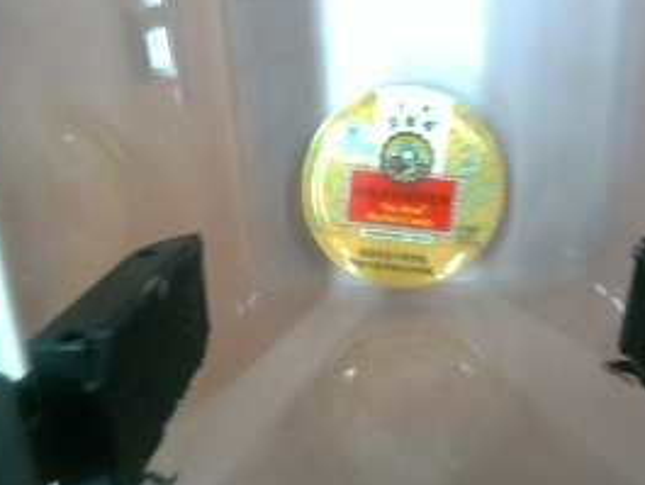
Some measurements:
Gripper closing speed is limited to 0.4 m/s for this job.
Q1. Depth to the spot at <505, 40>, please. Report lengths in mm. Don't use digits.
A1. one hundred seventy-eight millimetres

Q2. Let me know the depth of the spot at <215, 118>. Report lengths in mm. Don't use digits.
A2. one hundred ninety-nine millimetres

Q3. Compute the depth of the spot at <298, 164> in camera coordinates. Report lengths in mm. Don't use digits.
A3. two hundred one millimetres

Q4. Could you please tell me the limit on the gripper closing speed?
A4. 0.4 m/s

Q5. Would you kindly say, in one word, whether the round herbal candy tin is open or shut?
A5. Shut

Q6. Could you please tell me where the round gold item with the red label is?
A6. Inside the pinkish plastic container

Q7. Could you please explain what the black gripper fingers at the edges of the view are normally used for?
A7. They are used to grasp and hold objects.

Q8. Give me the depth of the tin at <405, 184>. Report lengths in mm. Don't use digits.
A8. one hundred eighty-six millimetres

